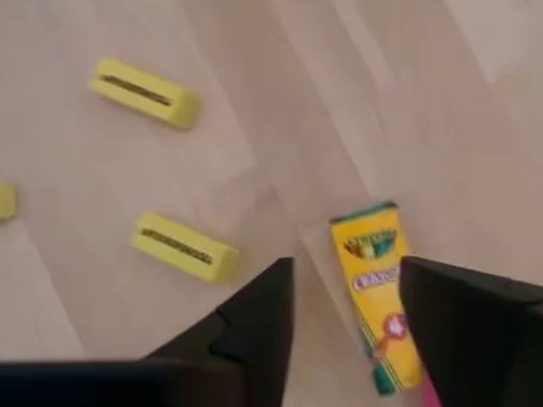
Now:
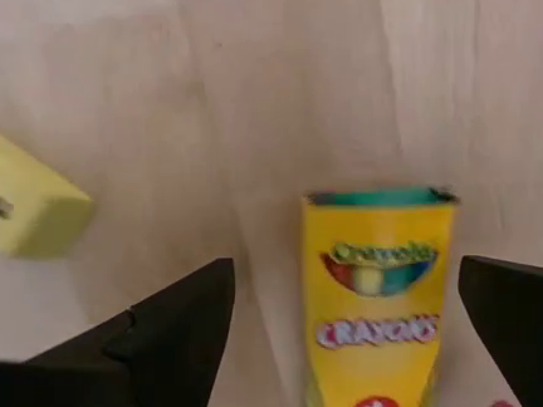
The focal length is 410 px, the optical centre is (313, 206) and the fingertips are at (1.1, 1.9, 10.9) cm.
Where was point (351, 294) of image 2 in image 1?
[362, 261]
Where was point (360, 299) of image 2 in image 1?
[367, 262]
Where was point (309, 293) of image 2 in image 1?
[343, 264]
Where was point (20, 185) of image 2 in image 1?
[214, 249]
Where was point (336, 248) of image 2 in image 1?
[349, 239]
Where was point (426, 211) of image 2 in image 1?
[385, 213]
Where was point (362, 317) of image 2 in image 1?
[372, 270]
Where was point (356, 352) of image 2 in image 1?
[374, 290]
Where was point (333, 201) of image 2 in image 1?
[343, 219]
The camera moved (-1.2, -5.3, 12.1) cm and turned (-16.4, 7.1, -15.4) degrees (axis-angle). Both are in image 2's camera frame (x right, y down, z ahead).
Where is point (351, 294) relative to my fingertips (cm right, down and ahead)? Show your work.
Match in image 1: (362, 261)
Lens distortion: small
With the camera's turn undone = (362, 261) rotated by (16.4, -7.1, 15.4) degrees = (311, 148)
Disparity in y = 148 - 294 = -146 px
Pixels from centre = 148 - 206 = -58 px
Depth = (focal length * move down - pixels from centre * move ahead) / disparity = (410 * (-5.3) - (-58) * 12.1) / (-146) = (-2173 - (-701.8)) / (-146) = -1471.2 / (-146) = 10.1 cm
Right of the camera = (x - centre x) * depth / focal length = (351 - 313) * 10.1 / 410 = 0.9 cm
Down from the camera = (y - centre y) * depth / focal length = (294 - 206) * 10.1 / 410 = 2.2 cm
From the fingertips = (right, down, depth) - fingertips = (0.9, 2.2, 10.1) - (1.1, 1.9, 10.9) = (-0.2, 0.3, -0.8) cm
Between the fingers? yes
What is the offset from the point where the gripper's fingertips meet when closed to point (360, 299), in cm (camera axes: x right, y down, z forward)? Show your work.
Match in image 1: (367, 262)
Lens distortion: small
With the camera's turn undone = (367, 262) rotated by (16.4, -7.1, 15.4) degrees = (315, 151)
Disparity in y = 151 - 299 = -148 px
Pixels from centre = 151 - 206 = -55 px
Depth = (focal length * move down - pixels from centre * move ahead) / disparity = (410 * (-5.3) - (-55) * 12.1) / (-148) = (-2173 - (-665.5)) / (-148) = -1507.5 / (-148) = 10.2 cm
Right of the camera = (x - centre x) * depth / focal length = (360 - 313) * 10.2 / 410 = 1.2 cm
Down from the camera = (y - centre y) * depth / focal length = (299 - 206) * 10.2 / 410 = 2.3 cm
From the fingertips = (right, down, depth) - fingertips = (1.2, 2.3, 10.2) - (1.1, 1.9, 10.9) = (0.1, 0.4, -0.7) cm
Between the fingers? yes
